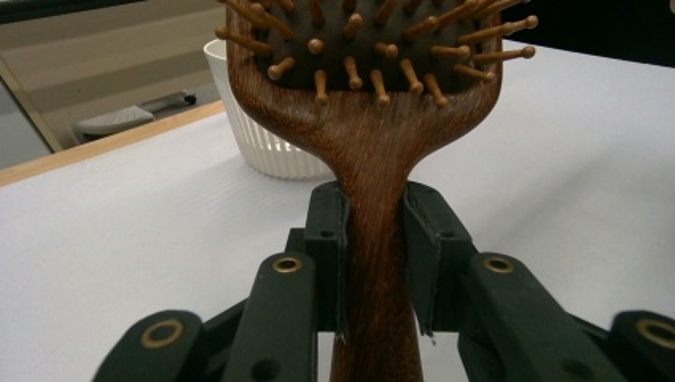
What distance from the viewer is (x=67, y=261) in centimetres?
23.8

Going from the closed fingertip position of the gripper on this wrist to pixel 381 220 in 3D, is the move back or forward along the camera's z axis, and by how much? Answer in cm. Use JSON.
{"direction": "back", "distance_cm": 3.3}

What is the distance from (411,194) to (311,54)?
4.1cm

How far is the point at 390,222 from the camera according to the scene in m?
0.080

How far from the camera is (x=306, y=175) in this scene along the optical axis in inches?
11.23

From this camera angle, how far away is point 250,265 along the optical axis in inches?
8.70

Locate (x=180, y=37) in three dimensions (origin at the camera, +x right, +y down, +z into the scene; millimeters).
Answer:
(-581, -568, 1267)

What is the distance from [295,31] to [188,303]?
0.177 meters

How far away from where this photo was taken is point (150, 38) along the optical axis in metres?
1.208

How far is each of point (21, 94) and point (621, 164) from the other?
1.472 metres

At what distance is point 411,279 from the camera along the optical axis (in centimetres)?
7.7

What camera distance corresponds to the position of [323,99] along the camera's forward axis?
7.8cm

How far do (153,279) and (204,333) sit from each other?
0.621 ft

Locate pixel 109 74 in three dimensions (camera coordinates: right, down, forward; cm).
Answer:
(-79.2, -40.5, 118.5)

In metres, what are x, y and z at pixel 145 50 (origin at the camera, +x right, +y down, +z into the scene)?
(-0.682, -0.500, 1.216)

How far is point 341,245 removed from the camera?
0.067 m

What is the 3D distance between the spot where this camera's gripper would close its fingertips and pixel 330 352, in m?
0.096

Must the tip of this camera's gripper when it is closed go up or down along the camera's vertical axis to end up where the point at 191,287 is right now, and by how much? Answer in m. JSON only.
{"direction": "down", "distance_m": 0.052}

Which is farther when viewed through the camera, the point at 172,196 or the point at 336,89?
the point at 172,196

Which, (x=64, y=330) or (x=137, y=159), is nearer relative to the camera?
(x=64, y=330)

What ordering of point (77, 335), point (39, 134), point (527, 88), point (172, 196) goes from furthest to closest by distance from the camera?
point (39, 134)
point (527, 88)
point (172, 196)
point (77, 335)

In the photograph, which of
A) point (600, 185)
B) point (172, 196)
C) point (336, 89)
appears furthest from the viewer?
point (172, 196)

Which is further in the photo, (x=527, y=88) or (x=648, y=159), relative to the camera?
(x=527, y=88)

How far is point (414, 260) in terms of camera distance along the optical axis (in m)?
0.075

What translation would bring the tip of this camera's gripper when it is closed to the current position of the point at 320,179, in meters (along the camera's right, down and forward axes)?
(-0.024, -0.018, 0.177)

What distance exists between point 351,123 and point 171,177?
277 mm

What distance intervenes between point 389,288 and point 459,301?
16mm
